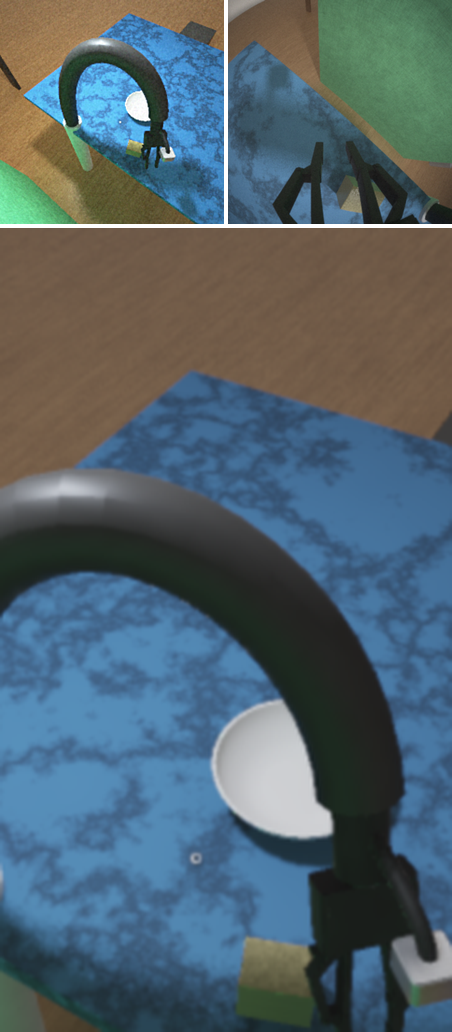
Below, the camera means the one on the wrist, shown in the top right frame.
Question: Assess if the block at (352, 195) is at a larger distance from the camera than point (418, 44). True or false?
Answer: false

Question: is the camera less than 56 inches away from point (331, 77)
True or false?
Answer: true

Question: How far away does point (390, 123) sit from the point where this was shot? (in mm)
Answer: 741 millimetres

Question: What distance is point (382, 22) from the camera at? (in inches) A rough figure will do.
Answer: 11 inches

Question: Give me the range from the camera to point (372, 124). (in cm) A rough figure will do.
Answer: 98 centimetres

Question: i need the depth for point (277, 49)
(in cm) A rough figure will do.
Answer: 111 centimetres

